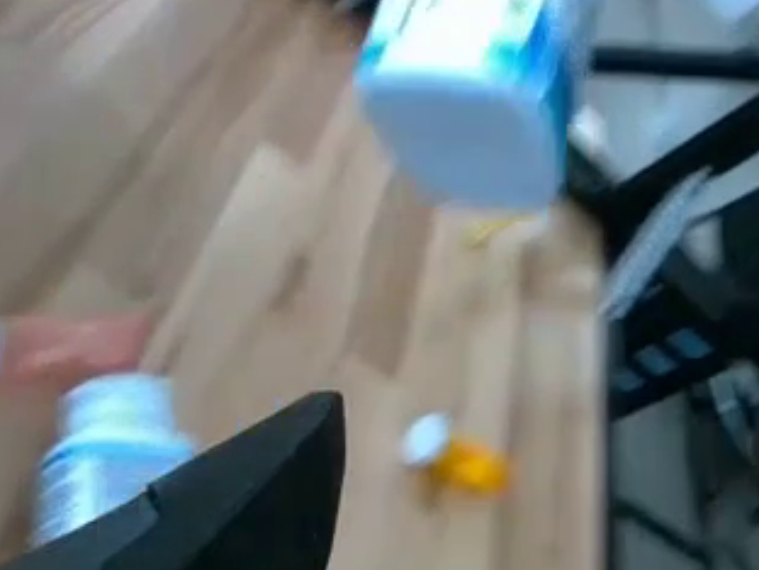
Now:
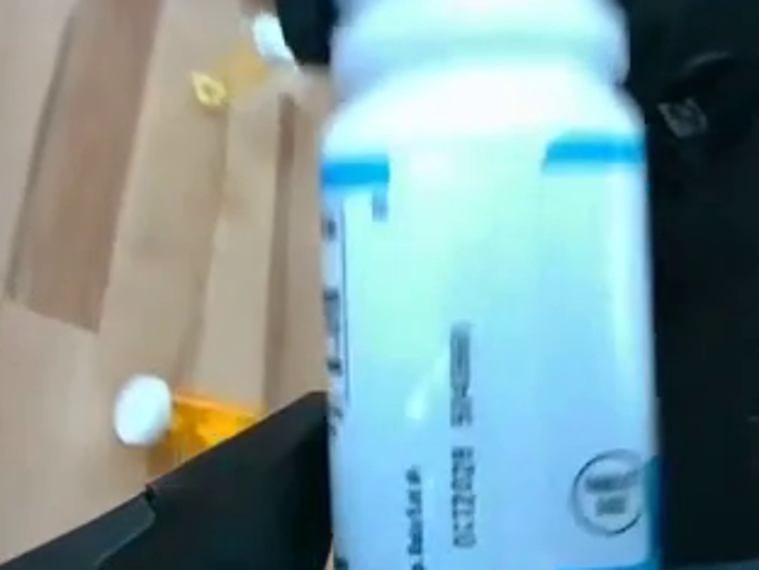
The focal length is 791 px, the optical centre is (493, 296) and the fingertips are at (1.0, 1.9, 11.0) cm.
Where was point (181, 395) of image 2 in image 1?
[454, 436]
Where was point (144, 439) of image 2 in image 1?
[421, 463]
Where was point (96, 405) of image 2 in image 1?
[391, 434]
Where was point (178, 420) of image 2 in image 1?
[448, 452]
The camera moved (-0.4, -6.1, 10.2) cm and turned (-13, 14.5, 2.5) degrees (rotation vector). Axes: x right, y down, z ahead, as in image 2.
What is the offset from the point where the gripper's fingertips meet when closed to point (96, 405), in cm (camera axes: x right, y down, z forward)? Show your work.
Match in image 1: (391, 434)
Lens distortion: small
Corrected for the turn = (391, 434) rotated by (13, -14.5, -2.5) degrees = (181, 264)
Disparity in y = 264 - 405 = -141 px
Pixels from centre = 264 - 296 = -32 px
Depth = (focal length × move down - pixels from centre × move ahead) / disparity = (791 × (-6.1) - (-32) × 10.2) / (-141) = (-4825.1 - (-326.4)) / (-141) = -4498.7 / (-141) = 31.9 cm
Right of the camera ≈ -16.2 cm
Down from the camera ≈ 4.4 cm
Offset = (right, down, depth) - fingertips = (-16.2, 4.4, 31.9) - (1.0, 1.9, 11.0) = (-17.2, 2.5, 20.9) cm
Would closing now pinch that exact spot? no
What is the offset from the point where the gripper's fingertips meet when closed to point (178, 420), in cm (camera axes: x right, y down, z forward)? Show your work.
Match in image 1: (448, 452)
Lens distortion: small
Corrected for the turn = (448, 452) rotated by (13, -14.5, -2.5) degrees = (245, 279)
Disparity in y = 279 - 420 = -141 px
Pixels from centre = 279 - 296 = -17 px
Depth = (focal length × move down - pixels from centre × move ahead) / disparity = (791 × (-6.1) - (-17) × 10.2) / (-141) = (-4825.1 - (-173.4)) / (-141) = -4651.7 / (-141) = 33.0 cm
Right of the camera = (x - centre x) × depth / focal length = (178 - 493) × 33.0 / 791 = -13.1 cm
Down from the camera = (y - centre y) × depth / focal length = (420 - 296) × 33.0 / 791 = 5.2 cm
Offset = (right, down, depth) - fingertips = (-13.1, 5.2, 33.0) - (1.0, 1.9, 11.0) = (-14.1, 3.3, 22.0) cm
Would closing now pinch that exact spot? no
